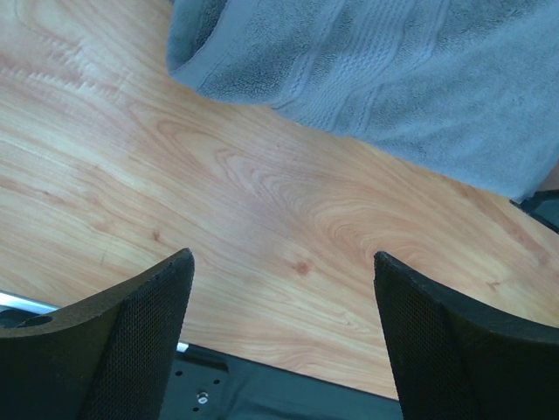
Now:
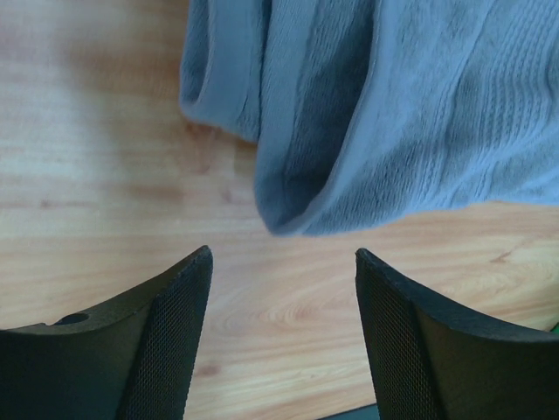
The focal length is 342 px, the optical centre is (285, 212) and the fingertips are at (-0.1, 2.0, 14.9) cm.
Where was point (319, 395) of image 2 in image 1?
[339, 350]
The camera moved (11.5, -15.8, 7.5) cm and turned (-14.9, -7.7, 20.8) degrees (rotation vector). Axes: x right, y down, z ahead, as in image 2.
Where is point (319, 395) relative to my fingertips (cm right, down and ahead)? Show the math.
Match in image 1: (339, 350)
Lens distortion: small
Without the rotation = (339, 350) rotated by (14.9, 7.7, -20.8) degrees = (411, 224)
Shift in y = 224 - 395 = -171 px
Pixels from centre = 224 - 212 = 12 px
Depth = (focal length · move down - pixels from centre · move ahead) / shift = (342 · (-15.8) - 12 · 7.5) / (-171) = (-5403.6 - 90) / (-171) = -5493.6 / (-171) = 32.1 cm
Right of the camera ≈ 3.2 cm
Down from the camera ≈ 17.4 cm
Offset = (right, down, depth) - fingertips = (3.2, 17.4, 32.1) - (-0.1, 2.0, 14.9) = (3.3, 15.4, 17.2) cm
If I closed now, would that point be between the fingertips? no
